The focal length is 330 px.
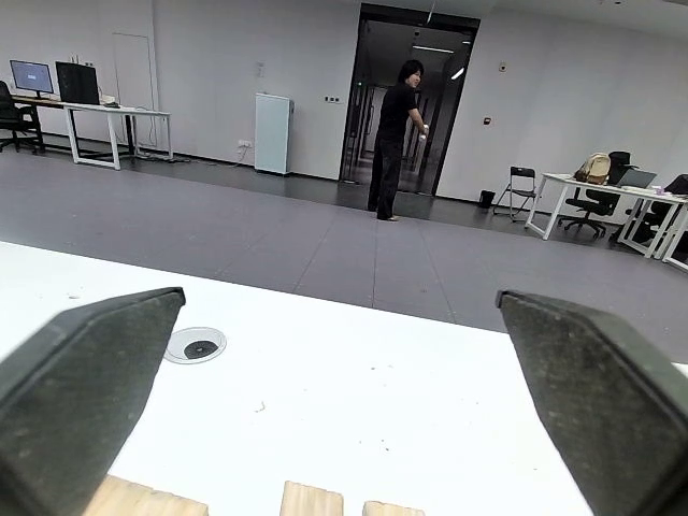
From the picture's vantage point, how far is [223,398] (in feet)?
0.886

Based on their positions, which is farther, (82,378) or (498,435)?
(498,435)

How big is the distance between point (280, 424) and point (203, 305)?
195mm

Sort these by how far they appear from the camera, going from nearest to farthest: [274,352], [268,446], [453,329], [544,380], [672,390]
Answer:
[672,390]
[544,380]
[268,446]
[274,352]
[453,329]

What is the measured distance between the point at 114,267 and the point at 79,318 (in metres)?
0.469

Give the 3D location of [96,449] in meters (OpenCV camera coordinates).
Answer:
(-0.047, 0.033, 0.062)

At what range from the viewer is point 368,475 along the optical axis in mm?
226

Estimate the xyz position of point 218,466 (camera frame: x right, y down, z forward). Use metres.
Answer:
(-0.081, 0.125, 0.217)

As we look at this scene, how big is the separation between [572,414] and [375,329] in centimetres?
32.9

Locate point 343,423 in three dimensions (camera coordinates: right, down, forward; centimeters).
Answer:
(0.1, 11.8, 26.4)

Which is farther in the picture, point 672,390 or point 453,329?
point 453,329

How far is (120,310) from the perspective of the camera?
7.0 centimetres

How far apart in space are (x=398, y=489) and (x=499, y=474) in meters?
0.082

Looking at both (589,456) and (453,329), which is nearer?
(589,456)

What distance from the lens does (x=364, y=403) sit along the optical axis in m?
0.286

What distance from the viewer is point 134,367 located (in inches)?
2.99

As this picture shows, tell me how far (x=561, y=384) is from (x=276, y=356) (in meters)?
0.285

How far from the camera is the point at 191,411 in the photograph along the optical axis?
25.3cm

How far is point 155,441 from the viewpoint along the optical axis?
0.741 feet

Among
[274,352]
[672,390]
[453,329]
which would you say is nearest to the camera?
[672,390]

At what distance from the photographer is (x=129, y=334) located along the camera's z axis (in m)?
0.073

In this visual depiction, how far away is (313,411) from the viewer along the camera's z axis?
10.65 inches

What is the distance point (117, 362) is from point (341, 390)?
0.246 meters
